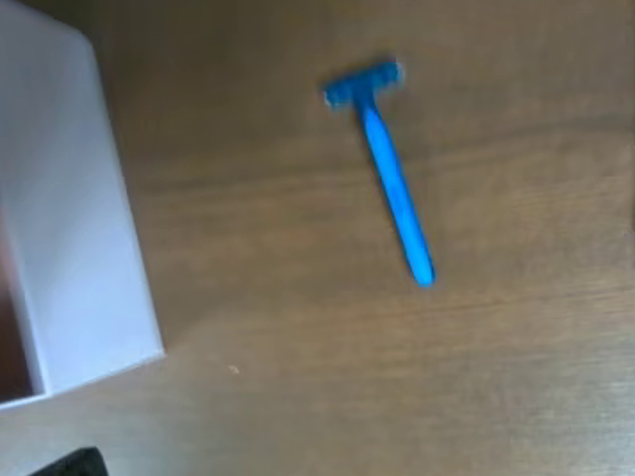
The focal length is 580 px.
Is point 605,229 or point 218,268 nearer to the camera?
point 605,229

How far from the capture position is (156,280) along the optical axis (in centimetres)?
35.4

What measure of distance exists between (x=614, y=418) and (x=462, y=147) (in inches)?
6.33

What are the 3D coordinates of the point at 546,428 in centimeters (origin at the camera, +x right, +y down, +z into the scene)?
(12.0, 10.0, 28.7)

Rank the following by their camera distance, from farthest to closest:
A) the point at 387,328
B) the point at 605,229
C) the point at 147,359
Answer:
the point at 147,359 → the point at 387,328 → the point at 605,229

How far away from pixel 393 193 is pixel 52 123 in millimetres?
176

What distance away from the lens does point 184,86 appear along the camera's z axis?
34.6 cm

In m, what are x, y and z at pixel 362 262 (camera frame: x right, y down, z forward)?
(0.026, 0.014, 0.315)

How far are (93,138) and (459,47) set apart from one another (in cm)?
20.6

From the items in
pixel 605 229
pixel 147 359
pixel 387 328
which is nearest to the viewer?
pixel 605 229

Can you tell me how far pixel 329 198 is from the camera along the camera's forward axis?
1.052 feet

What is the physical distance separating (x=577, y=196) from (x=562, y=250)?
0.028m

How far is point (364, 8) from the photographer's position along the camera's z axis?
314 millimetres

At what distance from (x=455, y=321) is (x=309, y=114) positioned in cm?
13.8

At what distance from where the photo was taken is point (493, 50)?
0.961ft

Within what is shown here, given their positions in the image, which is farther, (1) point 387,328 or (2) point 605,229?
(1) point 387,328

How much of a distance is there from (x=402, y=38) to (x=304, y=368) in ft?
0.615

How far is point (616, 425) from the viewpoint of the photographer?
0.276 metres

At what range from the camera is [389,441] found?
1.026 feet

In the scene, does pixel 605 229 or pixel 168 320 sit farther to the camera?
pixel 168 320

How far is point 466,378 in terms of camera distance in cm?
29.9

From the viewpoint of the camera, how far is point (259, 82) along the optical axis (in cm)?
33.2

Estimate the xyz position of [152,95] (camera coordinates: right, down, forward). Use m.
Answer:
(-0.093, -0.082, 0.353)
